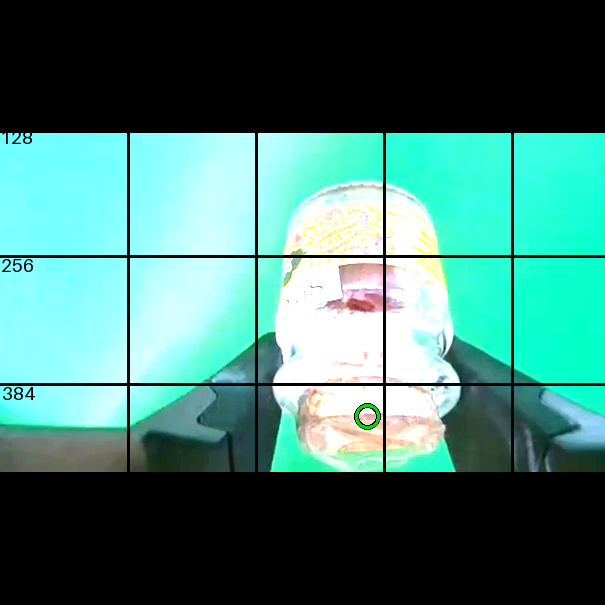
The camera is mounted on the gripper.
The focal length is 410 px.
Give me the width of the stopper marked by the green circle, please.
approximately 2.7 centimeters
